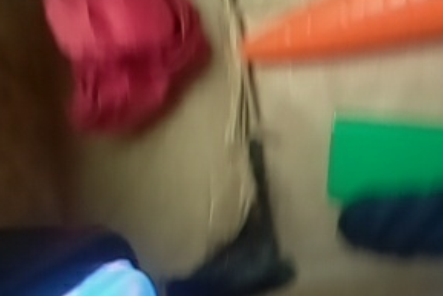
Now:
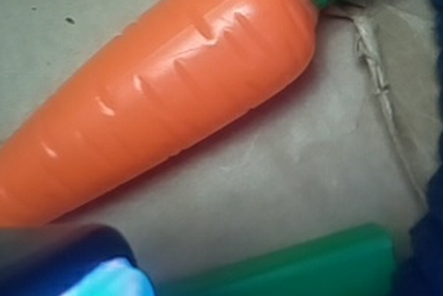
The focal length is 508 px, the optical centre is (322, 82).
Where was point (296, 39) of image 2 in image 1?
out of view
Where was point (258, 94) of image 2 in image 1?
out of view
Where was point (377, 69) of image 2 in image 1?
out of view
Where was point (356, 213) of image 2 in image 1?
out of view
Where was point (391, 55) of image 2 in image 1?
out of view
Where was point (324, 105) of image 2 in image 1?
out of view
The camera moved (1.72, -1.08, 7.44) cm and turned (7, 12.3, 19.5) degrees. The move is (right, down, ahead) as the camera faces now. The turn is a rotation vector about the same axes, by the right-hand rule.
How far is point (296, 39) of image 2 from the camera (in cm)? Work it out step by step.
Same point in image 1: out of view, so can't triangulate
Estimated depth ≈ 10.5 cm
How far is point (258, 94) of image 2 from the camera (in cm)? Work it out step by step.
Same point in image 1: out of view, so can't triangulate
Estimated depth ≈ 10.6 cm
